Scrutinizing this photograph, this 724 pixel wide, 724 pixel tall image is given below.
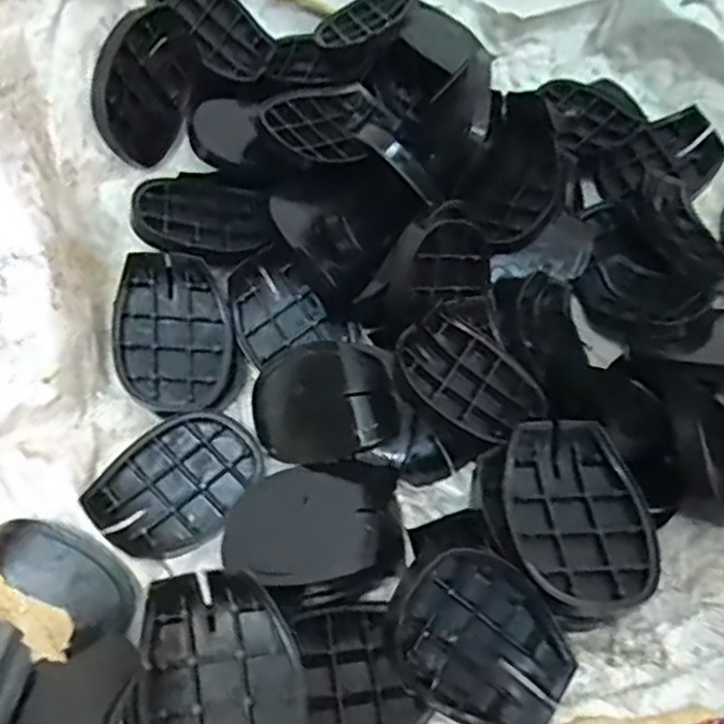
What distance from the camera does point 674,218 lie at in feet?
2.172

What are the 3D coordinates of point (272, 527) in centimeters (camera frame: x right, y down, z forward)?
(-6.2, 11.5, 48.6)

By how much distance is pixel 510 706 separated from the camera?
42.6 centimetres

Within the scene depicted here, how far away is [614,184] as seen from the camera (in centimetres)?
69.5

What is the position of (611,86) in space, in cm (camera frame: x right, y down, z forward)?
(28.7, -31.7, 80.8)

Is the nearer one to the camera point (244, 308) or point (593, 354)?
point (244, 308)

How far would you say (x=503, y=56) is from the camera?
80.7 cm

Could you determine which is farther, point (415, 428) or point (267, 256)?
point (267, 256)

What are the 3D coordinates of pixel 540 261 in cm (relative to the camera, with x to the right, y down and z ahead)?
(16.2, -9.1, 63.5)

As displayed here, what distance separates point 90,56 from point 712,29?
25.28 inches

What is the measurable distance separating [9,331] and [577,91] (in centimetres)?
60.7

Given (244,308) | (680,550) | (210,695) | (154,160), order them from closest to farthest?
(210,695), (680,550), (244,308), (154,160)

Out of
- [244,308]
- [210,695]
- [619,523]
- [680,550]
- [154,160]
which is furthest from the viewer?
[154,160]

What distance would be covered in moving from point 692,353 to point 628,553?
18.4 centimetres

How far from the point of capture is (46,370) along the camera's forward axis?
52.2 cm

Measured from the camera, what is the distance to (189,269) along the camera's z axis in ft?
1.844

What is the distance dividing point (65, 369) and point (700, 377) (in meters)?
0.484

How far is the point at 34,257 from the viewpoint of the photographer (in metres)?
0.513

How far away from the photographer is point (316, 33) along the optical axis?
0.711m

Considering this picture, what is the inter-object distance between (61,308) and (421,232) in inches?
10.86

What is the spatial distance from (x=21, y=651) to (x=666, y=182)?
2.137 feet

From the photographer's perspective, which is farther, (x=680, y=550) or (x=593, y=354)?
(x=593, y=354)

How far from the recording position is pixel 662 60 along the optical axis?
32.02 inches
